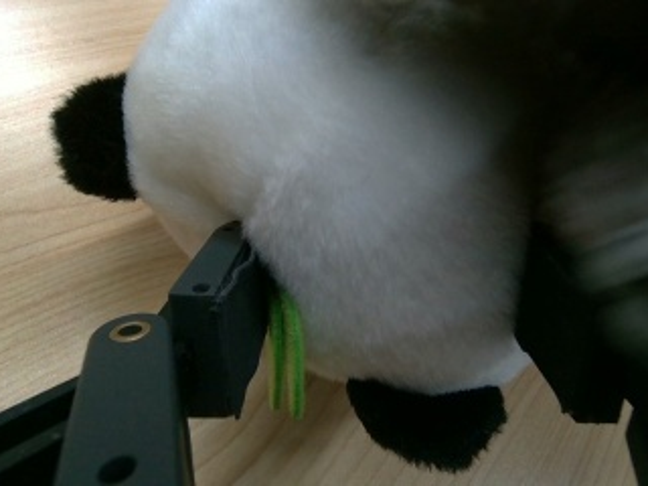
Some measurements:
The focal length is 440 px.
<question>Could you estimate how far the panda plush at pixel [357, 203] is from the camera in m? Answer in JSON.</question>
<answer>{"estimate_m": 0.08}</answer>
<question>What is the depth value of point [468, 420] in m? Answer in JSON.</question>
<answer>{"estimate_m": 0.09}</answer>
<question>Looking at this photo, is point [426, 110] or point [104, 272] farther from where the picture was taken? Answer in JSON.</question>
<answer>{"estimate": "point [104, 272]"}</answer>
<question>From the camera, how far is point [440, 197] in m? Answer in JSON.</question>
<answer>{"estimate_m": 0.08}</answer>
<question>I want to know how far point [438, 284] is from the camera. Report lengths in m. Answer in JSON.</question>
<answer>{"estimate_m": 0.08}</answer>
